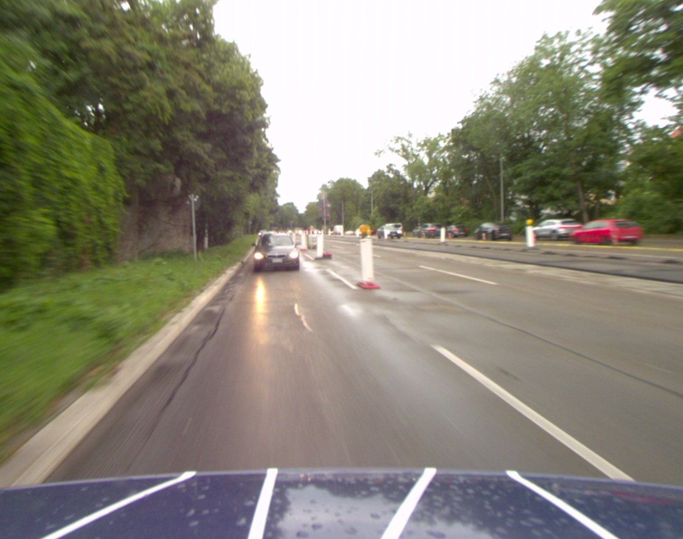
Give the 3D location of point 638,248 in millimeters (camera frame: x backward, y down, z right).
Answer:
(-23516, -1065, 13176)

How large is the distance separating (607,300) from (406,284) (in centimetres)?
453

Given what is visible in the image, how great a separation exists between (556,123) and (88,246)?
46.3 meters

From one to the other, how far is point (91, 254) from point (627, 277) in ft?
47.4

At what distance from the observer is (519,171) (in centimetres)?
4842

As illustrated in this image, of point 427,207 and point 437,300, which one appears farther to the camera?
point 427,207

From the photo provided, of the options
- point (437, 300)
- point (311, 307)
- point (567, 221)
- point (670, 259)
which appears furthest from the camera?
point (567, 221)

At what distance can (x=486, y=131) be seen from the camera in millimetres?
46785

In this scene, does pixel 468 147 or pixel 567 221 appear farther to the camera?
pixel 468 147

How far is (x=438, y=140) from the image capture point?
66.2m

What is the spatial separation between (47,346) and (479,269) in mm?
13547

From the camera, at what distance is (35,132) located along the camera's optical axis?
29.1 ft

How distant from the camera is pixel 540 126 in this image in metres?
49.5

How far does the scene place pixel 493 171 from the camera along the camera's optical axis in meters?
54.3

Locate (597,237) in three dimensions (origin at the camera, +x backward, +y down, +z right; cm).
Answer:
(-2827, -186, 1380)

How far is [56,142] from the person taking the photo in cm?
944

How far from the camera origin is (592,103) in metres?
44.0

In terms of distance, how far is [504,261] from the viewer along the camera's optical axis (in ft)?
65.9

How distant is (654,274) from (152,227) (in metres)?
18.0

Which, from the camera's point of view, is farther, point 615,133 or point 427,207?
point 427,207

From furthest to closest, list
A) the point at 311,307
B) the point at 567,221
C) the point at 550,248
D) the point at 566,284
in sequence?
the point at 567,221 > the point at 550,248 > the point at 566,284 > the point at 311,307

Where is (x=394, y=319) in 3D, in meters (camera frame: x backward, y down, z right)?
(-8.43, 0.86, 0.84)

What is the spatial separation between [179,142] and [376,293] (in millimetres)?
9481
